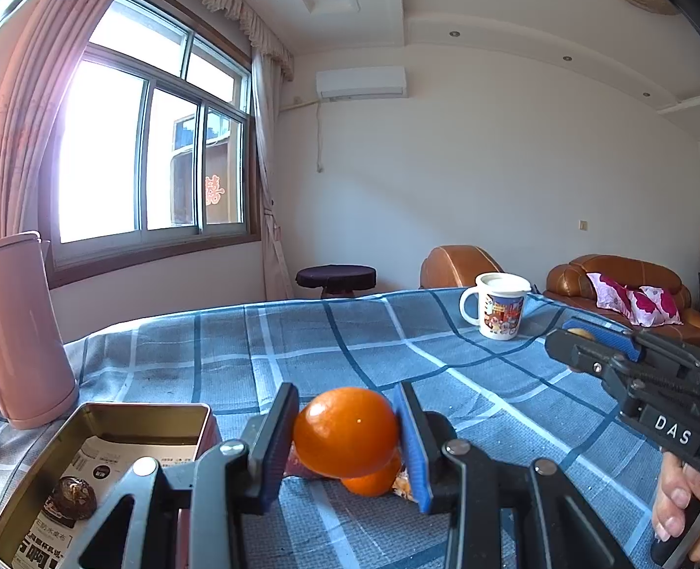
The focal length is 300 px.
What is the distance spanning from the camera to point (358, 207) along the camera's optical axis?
2539 mm

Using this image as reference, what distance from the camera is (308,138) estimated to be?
248.5 centimetres

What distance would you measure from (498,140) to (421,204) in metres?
0.962

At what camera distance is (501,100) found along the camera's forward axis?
2133 mm

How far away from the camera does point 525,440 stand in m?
0.217

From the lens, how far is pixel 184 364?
34.8 cm

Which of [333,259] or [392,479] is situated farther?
[333,259]

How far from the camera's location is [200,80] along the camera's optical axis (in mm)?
1565

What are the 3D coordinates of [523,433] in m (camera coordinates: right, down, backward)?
(0.168, 0.138, -0.226)

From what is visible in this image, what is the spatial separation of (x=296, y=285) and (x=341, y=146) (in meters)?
1.310

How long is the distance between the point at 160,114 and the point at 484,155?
2.455m

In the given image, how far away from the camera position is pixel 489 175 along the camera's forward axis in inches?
90.54

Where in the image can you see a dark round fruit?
(75, 498)

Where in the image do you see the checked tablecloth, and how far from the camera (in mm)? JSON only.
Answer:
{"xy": [305, 342], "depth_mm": 420}

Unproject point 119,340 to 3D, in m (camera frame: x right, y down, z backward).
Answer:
(-0.347, 0.075, -0.349)

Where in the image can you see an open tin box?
(104, 465)

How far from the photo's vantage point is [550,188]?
2218mm

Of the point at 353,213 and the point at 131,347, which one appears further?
the point at 353,213

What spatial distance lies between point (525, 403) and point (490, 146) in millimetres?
2615
